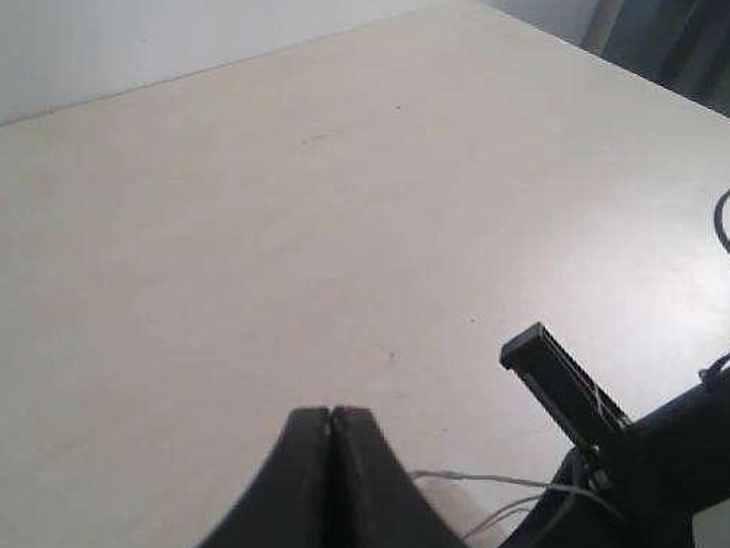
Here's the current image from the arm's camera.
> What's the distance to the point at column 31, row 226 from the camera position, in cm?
about 46.6 cm
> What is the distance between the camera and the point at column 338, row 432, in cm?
about 10.5 cm
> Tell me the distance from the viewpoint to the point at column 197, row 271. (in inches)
about 18.4 in
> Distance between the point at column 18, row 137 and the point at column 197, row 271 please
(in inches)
about 7.6 in
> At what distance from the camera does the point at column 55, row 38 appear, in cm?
about 53.0 cm
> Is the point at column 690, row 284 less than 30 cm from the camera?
no
